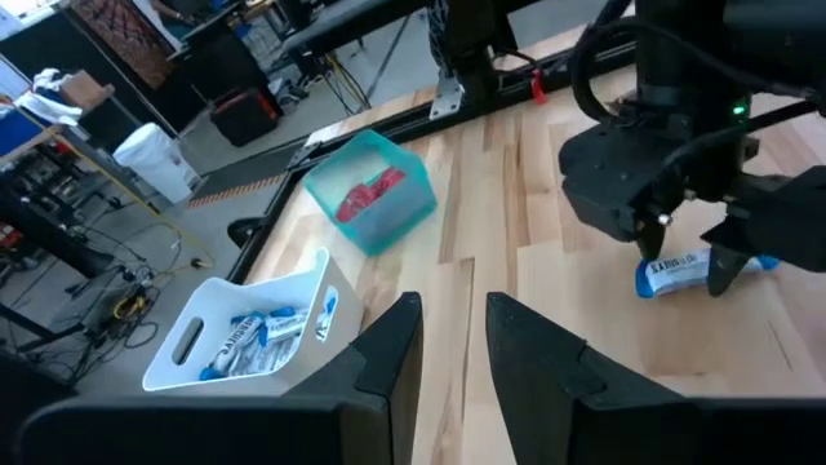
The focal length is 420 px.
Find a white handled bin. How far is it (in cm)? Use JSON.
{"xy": [222, 299], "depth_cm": 49.1}
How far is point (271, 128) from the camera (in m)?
3.922
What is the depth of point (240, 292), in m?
0.490
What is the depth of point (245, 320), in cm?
48.2
